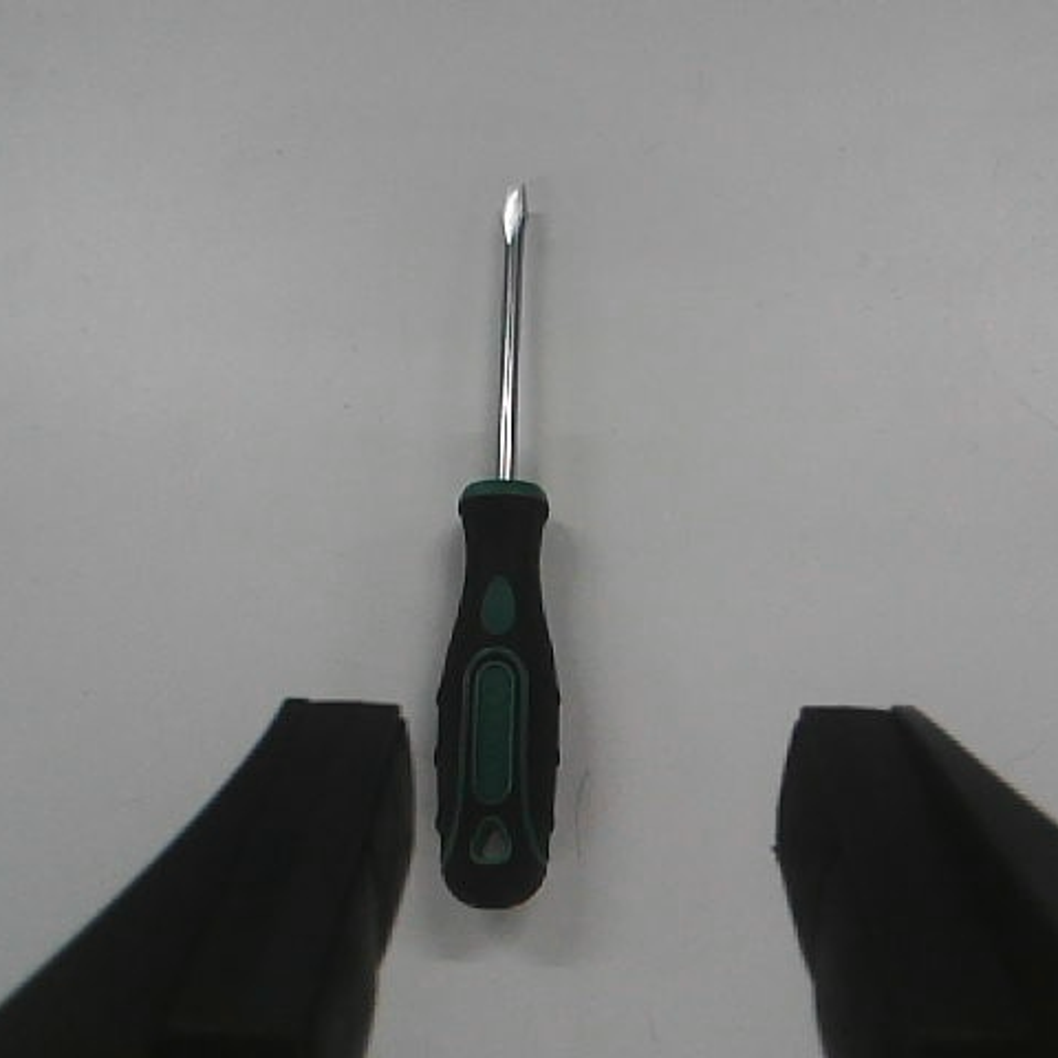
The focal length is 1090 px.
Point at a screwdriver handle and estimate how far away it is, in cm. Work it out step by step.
Pixel: (499, 695)
Edge pixels: (497, 481), (497, 907)
Apparent span = 907 - 481 = 426 px
Physical span ~ 10.7 cm
Depth = focal length * physical span / apparent span = 1090 * 10.7 / 426 = 27.4 cm
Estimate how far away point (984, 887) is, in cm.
8.4
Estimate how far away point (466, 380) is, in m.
0.33
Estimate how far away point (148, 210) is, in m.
0.35
